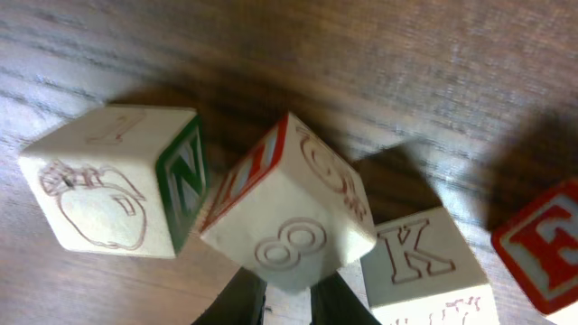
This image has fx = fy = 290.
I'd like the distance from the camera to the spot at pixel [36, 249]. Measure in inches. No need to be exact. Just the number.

5

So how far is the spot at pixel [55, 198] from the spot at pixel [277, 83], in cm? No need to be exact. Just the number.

6

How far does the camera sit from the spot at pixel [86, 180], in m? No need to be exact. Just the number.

0.06

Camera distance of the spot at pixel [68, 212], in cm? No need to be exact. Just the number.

7

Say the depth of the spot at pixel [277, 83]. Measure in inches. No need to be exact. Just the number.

3

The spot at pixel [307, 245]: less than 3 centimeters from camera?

No.

